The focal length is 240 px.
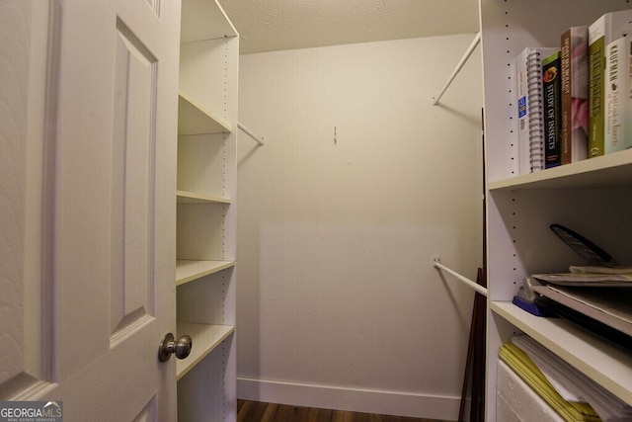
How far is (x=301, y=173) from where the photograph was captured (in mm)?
1679

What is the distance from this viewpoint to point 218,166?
1.23 m

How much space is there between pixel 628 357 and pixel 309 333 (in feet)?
4.70

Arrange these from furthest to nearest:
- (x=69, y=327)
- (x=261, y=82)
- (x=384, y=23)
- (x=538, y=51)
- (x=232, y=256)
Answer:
(x=261, y=82) → (x=384, y=23) → (x=232, y=256) → (x=538, y=51) → (x=69, y=327)

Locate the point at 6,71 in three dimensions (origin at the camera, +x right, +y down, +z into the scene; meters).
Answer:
(-0.41, -0.18, 0.32)

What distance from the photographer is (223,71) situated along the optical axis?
48.2 inches

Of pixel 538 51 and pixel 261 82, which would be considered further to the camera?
pixel 261 82

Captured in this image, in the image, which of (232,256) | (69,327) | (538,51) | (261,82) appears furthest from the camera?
(261,82)

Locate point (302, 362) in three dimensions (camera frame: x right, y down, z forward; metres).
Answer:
(-0.09, 1.01, 1.63)

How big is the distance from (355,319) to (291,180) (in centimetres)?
102

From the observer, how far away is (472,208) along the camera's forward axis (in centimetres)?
152

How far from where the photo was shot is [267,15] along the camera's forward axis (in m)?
1.42

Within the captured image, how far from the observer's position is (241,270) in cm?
172

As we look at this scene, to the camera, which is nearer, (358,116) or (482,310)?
(482,310)

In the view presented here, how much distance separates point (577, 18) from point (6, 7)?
1.29 m

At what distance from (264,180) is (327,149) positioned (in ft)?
1.60

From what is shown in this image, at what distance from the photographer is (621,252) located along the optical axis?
0.70m

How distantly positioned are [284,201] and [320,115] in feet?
2.09

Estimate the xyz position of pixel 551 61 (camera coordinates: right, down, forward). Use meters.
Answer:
(0.60, -0.38, 0.63)

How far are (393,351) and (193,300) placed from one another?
4.06ft

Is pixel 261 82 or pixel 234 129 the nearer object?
pixel 234 129

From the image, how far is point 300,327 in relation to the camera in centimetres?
164

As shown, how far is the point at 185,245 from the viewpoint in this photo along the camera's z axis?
1240 mm
